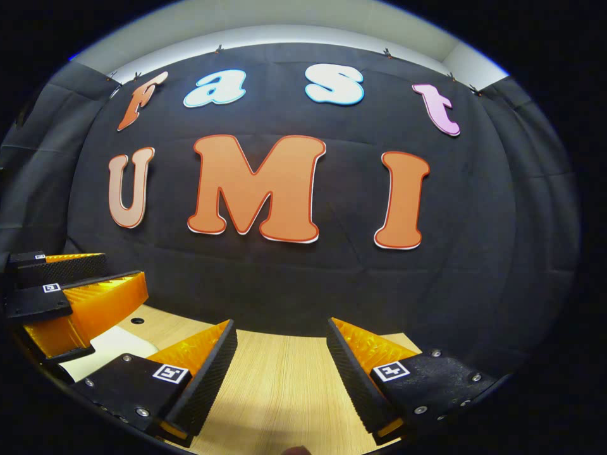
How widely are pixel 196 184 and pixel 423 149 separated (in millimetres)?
707

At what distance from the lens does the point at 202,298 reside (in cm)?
56.7

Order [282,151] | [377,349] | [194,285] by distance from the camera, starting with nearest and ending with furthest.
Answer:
[377,349], [282,151], [194,285]

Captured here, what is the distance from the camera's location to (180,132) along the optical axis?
50.8 centimetres

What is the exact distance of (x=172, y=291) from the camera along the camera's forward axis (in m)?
0.563

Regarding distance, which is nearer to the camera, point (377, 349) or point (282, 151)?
point (377, 349)

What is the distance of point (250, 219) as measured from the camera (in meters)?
0.516

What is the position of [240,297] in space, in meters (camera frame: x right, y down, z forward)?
(-0.188, 0.245, 0.563)

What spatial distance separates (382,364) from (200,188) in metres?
0.586

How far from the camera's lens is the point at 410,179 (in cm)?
52.2

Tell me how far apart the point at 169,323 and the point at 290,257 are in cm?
54.8

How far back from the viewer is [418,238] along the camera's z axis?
21.06 inches

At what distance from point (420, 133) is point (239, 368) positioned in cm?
96.9

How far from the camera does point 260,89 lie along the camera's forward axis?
504 millimetres

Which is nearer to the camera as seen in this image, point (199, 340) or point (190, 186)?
point (199, 340)

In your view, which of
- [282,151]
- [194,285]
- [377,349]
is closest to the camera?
[377,349]

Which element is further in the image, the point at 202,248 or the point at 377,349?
the point at 202,248

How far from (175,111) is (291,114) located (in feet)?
1.399

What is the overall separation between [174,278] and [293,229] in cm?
44.2

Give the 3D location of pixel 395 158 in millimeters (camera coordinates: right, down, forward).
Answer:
(272, -224, 517)

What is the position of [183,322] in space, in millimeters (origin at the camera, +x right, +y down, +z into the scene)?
(-438, 406, 580)

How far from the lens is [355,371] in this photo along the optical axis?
72 millimetres

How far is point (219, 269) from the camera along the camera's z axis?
54.5 cm
